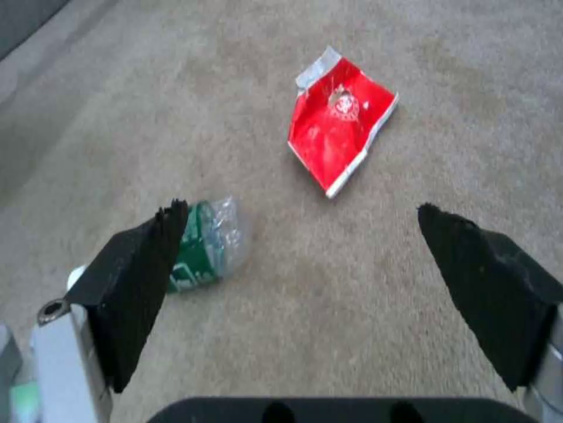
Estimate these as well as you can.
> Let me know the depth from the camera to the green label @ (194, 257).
258 millimeters.
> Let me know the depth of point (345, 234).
302 millimeters.
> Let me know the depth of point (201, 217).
262 millimeters.
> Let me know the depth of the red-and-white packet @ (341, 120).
332 millimeters.
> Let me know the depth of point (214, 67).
509 millimeters.
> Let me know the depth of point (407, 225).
296 millimeters.
